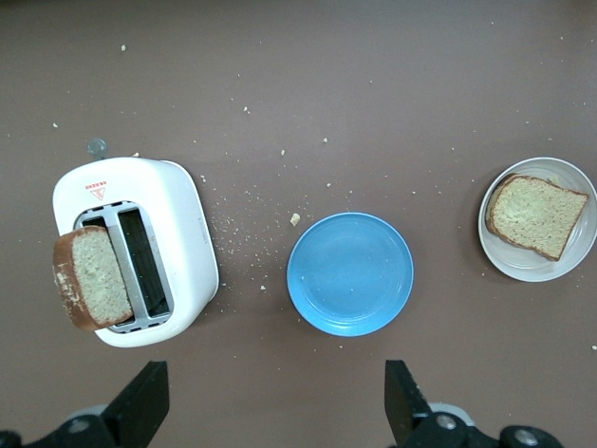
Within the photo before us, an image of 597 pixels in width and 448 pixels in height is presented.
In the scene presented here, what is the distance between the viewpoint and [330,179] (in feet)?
1.894

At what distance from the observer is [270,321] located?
59.8 cm

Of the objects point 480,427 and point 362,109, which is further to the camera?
point 480,427

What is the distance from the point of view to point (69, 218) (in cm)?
40.9

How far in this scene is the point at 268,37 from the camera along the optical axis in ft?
1.811

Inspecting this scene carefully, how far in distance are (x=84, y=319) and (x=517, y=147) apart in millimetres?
635

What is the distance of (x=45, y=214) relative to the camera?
0.567m

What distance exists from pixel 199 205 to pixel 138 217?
0.129 metres

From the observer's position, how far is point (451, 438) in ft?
0.311

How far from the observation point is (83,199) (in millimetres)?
408

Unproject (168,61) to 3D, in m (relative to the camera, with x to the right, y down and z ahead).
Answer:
(-0.194, -0.243, 0.551)

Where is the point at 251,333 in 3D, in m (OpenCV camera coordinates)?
(-0.076, 0.179, 0.599)

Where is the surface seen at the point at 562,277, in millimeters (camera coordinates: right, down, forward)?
(442, 90, 606)

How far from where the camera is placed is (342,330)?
583 mm

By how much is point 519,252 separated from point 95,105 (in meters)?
0.702

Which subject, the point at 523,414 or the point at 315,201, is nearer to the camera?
the point at 315,201

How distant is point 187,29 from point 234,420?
627 millimetres

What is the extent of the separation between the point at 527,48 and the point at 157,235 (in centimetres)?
60.6

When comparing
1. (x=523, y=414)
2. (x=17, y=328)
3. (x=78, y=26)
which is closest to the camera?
(x=78, y=26)

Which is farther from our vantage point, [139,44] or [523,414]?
[523,414]

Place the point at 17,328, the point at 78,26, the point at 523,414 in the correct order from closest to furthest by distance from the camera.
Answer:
the point at 78,26 → the point at 17,328 → the point at 523,414

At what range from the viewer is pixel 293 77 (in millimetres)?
559

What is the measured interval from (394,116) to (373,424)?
20.26 inches
